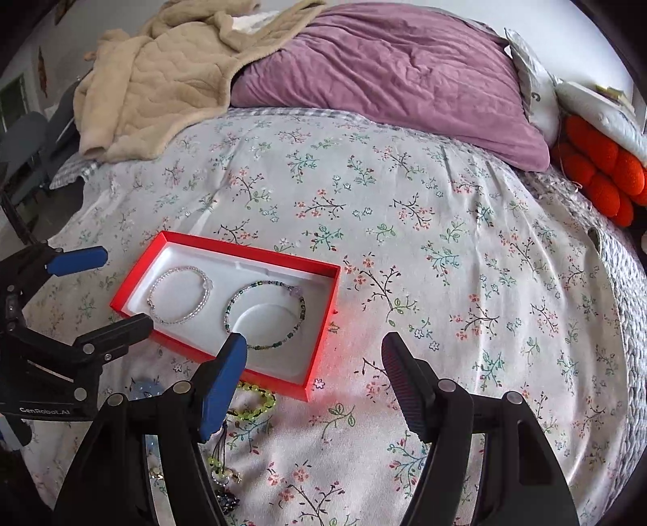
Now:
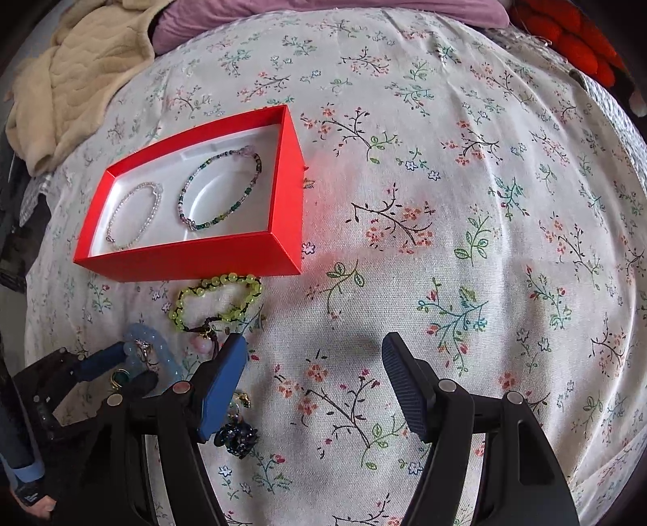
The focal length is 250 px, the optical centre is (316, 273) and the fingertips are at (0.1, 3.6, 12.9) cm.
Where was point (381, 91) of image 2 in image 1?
[417, 251]
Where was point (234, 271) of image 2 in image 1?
[257, 385]
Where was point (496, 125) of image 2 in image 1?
[502, 300]
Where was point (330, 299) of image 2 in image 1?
[326, 429]
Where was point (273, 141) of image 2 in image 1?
[321, 295]
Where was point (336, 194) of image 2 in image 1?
[353, 346]
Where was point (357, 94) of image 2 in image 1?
[396, 250]
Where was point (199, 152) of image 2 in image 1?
[253, 269]
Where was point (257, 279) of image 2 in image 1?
[273, 394]
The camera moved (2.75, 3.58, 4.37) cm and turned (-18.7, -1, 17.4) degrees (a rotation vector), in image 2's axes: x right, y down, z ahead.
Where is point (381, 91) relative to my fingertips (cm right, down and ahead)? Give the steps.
In image 1: (417, 251)
Lens distortion: too large to triangulate
Estimated depth ≈ 18.0 cm
Right of the camera ≈ 6.0 cm
Down from the camera ≈ -16.9 cm
From the fingertips = (right, down, depth) - fingertips = (6.0, -16.9, 18.0) - (0.1, 3.6, 12.9) = (5.9, -20.5, 5.1) cm
Between the fingers? no
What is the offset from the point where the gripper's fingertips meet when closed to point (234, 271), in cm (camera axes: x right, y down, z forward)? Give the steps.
In image 1: (257, 385)
Lens distortion: small
Without the rotation = (257, 385) rotated by (18.7, 1, -17.4) degrees = (288, 308)
Parallax in x = 288 - 234 = 54 px
Pixels from centre = 288 - 316 = -28 px
Depth = (focal length * move right - pixels from centre * move ahead) / parallax = (250 * 2.75 - (-28) * 4.37) / 54 = (687.5 - (-122.36)) / 54 = 809.86 / 54 = 15.0 cm
Right of the camera ≈ -5.1 cm
Down from the camera ≈ -0.1 cm
From the fingertips = (right, down, depth) - fingertips = (-5.1, -0.1, 15.0) - (0.1, 3.6, 12.9) = (-5.2, -3.7, 2.1) cm
Between the fingers? no
